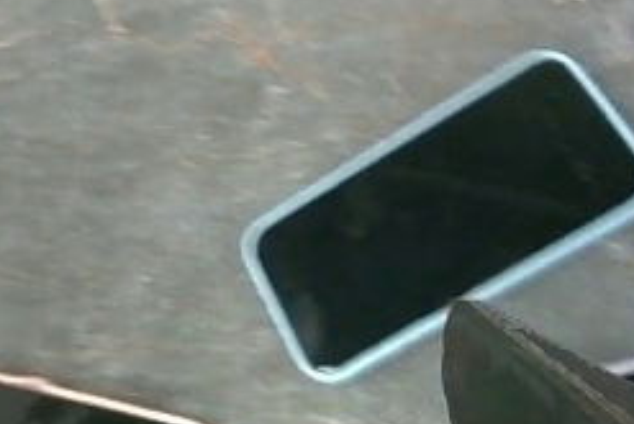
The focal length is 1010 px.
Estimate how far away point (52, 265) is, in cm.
47.5
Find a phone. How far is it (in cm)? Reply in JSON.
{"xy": [524, 165], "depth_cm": 38.1}
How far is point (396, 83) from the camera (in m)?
0.430
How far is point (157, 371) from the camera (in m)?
0.431
